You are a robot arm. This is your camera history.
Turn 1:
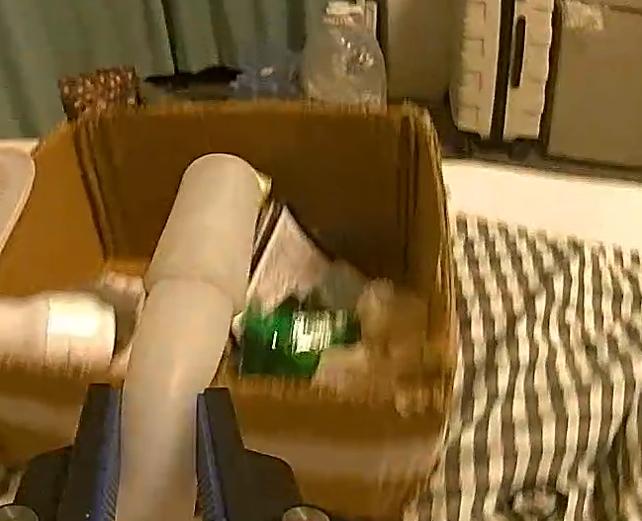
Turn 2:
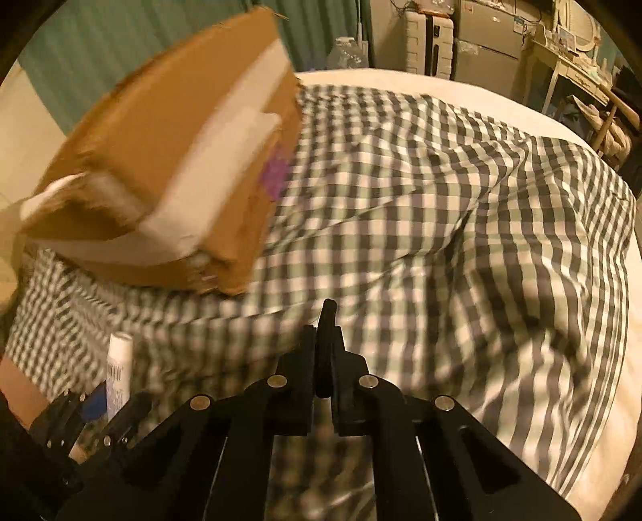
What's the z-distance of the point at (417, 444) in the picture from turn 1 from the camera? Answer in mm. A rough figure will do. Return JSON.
{"result_mm": 261}
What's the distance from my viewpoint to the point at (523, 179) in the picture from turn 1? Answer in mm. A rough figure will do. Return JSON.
{"result_mm": 587}
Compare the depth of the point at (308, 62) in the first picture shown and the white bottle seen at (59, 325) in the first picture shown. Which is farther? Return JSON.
{"result": "point at (308, 62) in the first picture shown"}
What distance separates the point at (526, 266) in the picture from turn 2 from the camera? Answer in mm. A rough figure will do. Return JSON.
{"result_mm": 115}
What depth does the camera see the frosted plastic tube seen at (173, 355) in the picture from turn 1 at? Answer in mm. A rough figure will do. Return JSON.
{"result_mm": 118}
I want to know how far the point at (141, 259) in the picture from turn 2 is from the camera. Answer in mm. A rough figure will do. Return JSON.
{"result_mm": 137}
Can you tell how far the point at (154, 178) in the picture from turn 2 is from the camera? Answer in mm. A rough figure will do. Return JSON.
{"result_mm": 98}
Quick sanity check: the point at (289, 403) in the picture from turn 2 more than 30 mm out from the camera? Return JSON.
{"result": true}
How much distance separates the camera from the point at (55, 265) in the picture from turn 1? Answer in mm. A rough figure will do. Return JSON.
{"result_mm": 418}
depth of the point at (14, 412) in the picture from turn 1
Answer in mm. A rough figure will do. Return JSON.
{"result_mm": 273}
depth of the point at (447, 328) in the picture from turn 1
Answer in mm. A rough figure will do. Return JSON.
{"result_mm": 254}
